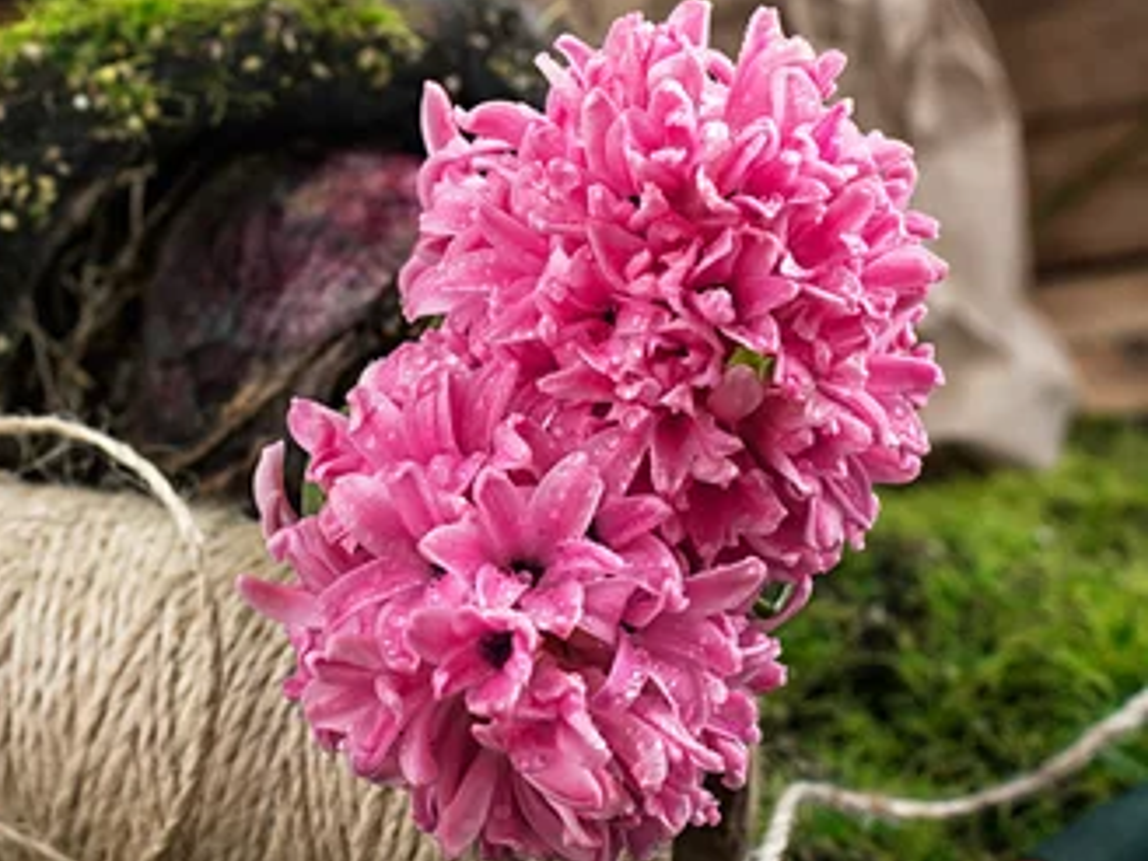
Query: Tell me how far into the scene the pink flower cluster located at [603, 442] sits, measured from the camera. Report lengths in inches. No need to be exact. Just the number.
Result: 22
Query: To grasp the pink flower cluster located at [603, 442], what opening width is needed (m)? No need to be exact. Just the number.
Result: 0.07
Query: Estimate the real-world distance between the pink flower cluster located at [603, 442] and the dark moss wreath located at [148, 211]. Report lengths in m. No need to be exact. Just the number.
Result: 0.18
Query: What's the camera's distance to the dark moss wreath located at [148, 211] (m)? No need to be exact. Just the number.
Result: 0.73
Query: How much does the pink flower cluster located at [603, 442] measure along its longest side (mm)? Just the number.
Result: 121
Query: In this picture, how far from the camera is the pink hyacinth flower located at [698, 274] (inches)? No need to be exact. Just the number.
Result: 22
